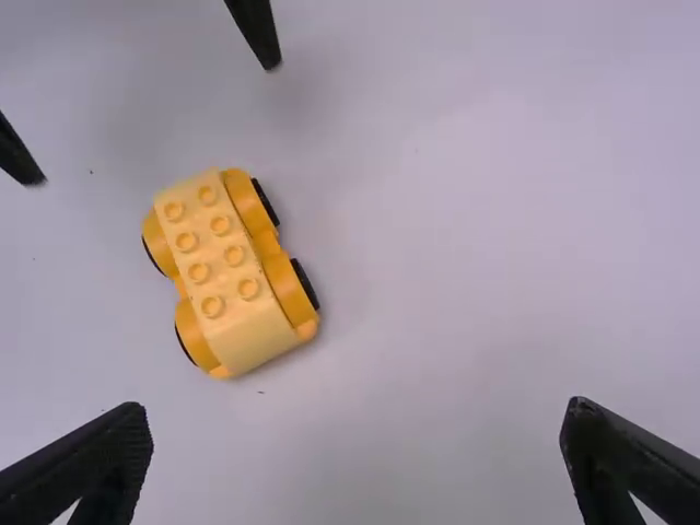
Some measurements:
Query: quick check: the surface at <300, 468> or the surface at <611, 78> closer to cam?
Result: That would be the surface at <300, 468>.
Query: ok so the surface at <248, 56> and the surface at <356, 349>, which one is further away from the camera in this shot
Result: Looks like the surface at <248, 56>.
Query: Which of these two is further from the camera: the surface at <126, 25>, the surface at <121, 181>?
Result: That's the surface at <126, 25>.
